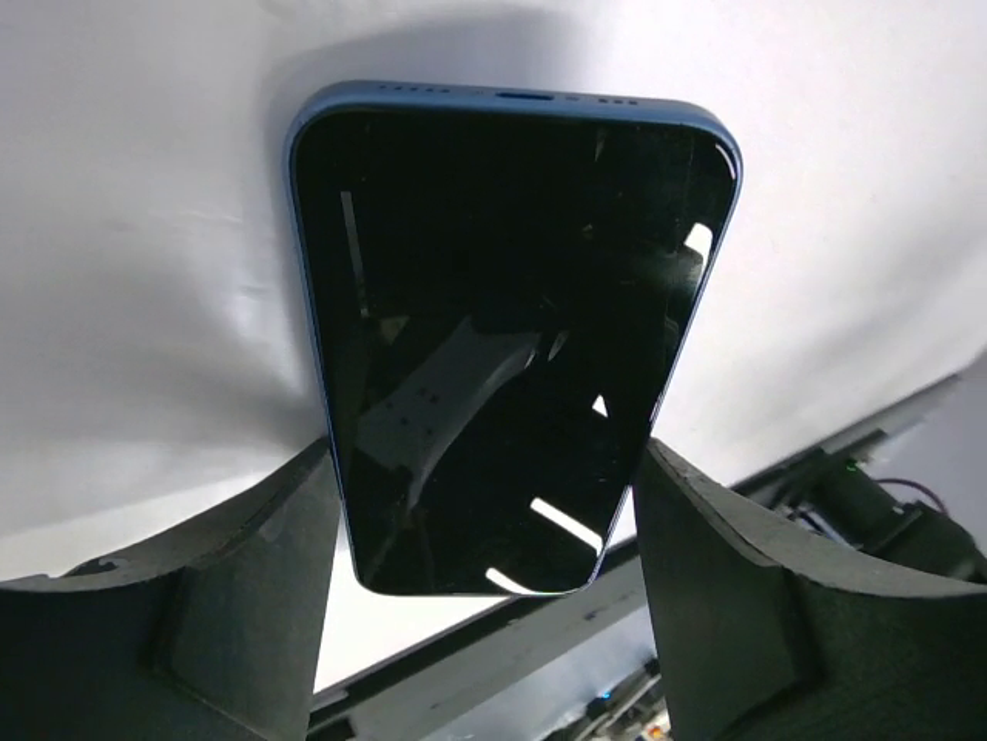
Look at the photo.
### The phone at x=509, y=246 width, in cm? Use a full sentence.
Side to side, the width of the phone at x=509, y=246 is about 7.0 cm.

